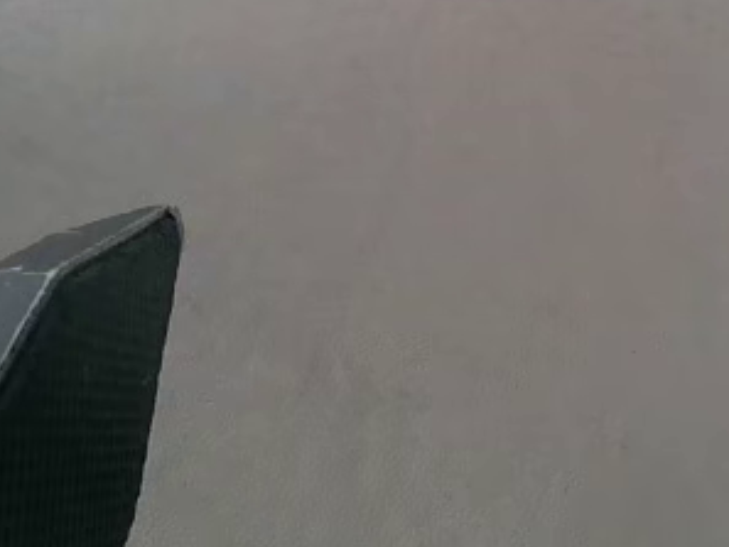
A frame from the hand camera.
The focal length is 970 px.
closer to camera: the surface at <303, 430> or the surface at <506, 30>? Use a full sentence. Of the two, the surface at <303, 430> and the surface at <506, 30>, the one nearest the camera is the surface at <303, 430>.
How do the surface at <278, 504> and the surface at <33, 391> compare, which is closer to the camera? Use a full sentence. Weighing the surface at <278, 504> against the surface at <33, 391> for camera distance, the nearer is the surface at <33, 391>.
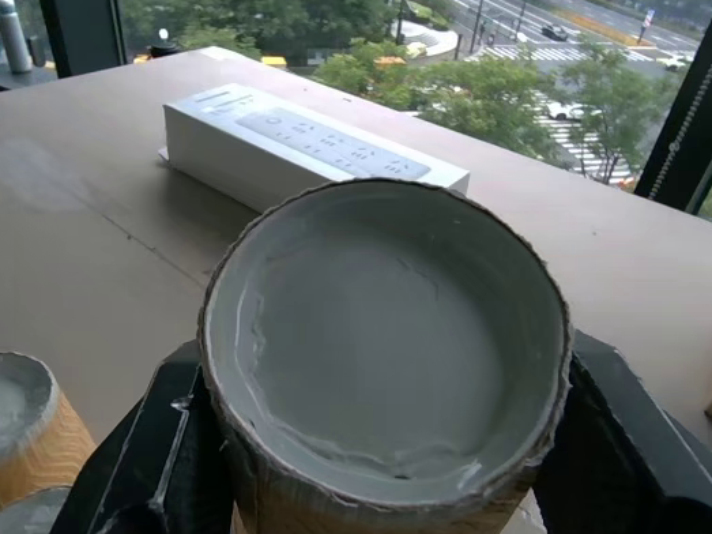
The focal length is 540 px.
closer to camera: the surface at <460, 177> or the surface at <313, 472>? Use a full sentence. Of the two, the surface at <460, 177> and the surface at <313, 472>, the one nearest the camera is the surface at <313, 472>.
How do the surface at <115, 451> and the surface at <2, 185> compare, which is closer to the camera? Use a full sentence. Weighing the surface at <115, 451> against the surface at <2, 185> for camera distance, the nearer is the surface at <115, 451>.
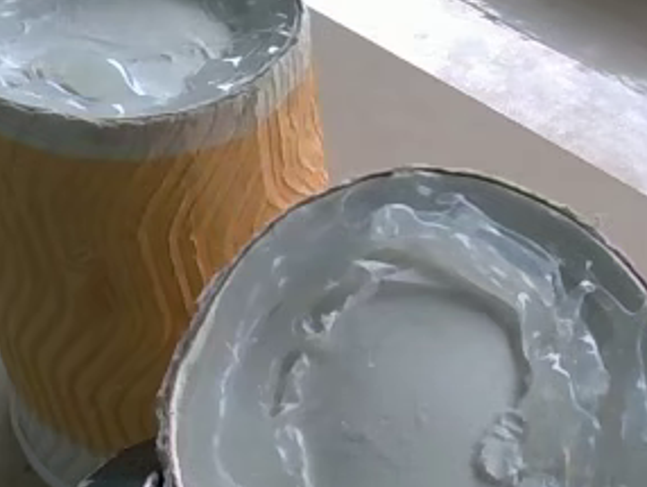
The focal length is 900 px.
closer to camera: the surface at <415, 80> or the surface at <14, 257>? Use a full sentence. Of the two, the surface at <415, 80> and the surface at <14, 257>, the one nearest the camera is the surface at <14, 257>.
How do the surface at <627, 209> and the surface at <344, 483> compare, which is closer to the camera? Use a full sentence. Weighing the surface at <627, 209> against the surface at <344, 483> for camera distance, the nearer is the surface at <344, 483>.
